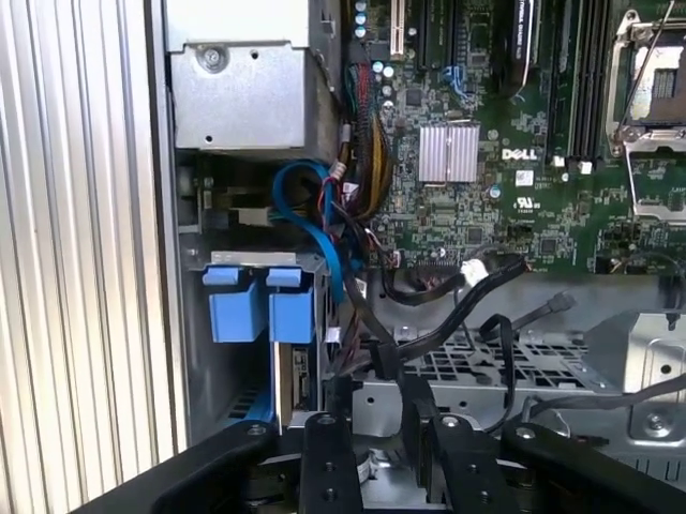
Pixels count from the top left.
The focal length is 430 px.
Input: What is the depth value of pixel x=612, y=348? (Unit: millimetres)
Output: Depth: 278 mm.
Input: Find the depth of pixel x=411, y=41. (Unit: millimetres)
Output: Somewhere near 314 mm.
Input: between pixel x=452, y=299 and pixel x=136, y=440 which is further from camera
Output: pixel x=136, y=440
Input: Can you see whether pixel x=642, y=115 or pixel x=61, y=232 is farther from the camera?
Output: pixel x=61, y=232
Input: Compute the depth of pixel x=349, y=124 in camera coordinates. (Unit: millimetres)
Output: About 331 mm.
